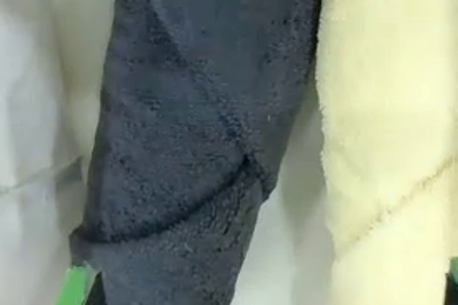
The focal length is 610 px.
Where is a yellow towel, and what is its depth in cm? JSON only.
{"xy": [427, 167], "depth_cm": 20.9}
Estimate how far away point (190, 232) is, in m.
0.23
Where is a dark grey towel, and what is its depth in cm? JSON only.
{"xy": [202, 84], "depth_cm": 21.9}
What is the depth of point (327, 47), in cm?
22.1
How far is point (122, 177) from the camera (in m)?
0.23
